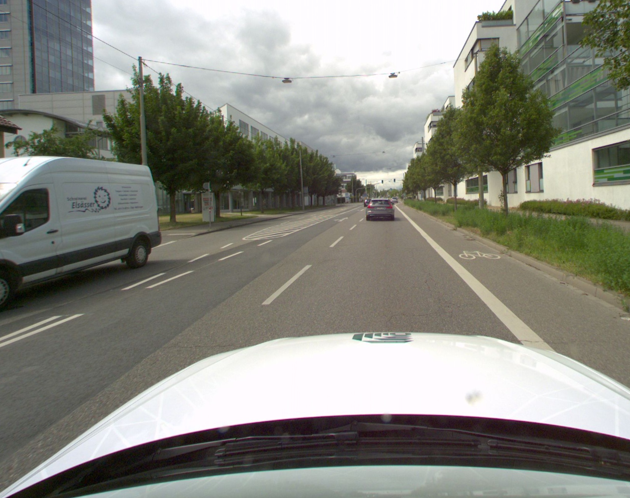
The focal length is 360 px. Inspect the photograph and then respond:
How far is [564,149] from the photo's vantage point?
20789 millimetres

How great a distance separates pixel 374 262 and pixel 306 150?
210ft

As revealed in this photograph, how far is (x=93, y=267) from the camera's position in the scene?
345 inches

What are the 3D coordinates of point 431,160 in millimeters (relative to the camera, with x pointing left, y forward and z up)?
(-8444, 24426, 6269)

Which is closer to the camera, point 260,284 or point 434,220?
point 260,284

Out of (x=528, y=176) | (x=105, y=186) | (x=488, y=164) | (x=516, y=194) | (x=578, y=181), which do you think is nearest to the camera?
(x=105, y=186)

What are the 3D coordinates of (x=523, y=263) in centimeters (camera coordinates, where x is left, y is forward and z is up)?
(-449, 723, -34)

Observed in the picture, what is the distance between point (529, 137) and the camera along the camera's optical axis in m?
12.6

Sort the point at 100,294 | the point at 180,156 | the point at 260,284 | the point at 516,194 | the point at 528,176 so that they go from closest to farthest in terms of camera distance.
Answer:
the point at 260,284
the point at 100,294
the point at 180,156
the point at 528,176
the point at 516,194

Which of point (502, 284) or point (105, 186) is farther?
point (105, 186)

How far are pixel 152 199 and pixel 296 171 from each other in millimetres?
44554

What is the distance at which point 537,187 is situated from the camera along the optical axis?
1012 inches

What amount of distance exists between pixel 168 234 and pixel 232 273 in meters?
4.47

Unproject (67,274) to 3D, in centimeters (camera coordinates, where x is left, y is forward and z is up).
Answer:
(469, 806, -41)

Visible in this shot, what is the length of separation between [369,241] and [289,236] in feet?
16.0

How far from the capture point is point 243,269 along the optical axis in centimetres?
854

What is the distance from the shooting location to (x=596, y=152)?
17608 millimetres

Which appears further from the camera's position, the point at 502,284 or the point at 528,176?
the point at 528,176

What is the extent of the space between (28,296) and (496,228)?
11.6 meters

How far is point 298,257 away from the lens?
9591 millimetres

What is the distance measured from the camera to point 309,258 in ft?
29.8

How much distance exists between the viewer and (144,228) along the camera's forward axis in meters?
10.5

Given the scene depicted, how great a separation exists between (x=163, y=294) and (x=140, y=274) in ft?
9.22
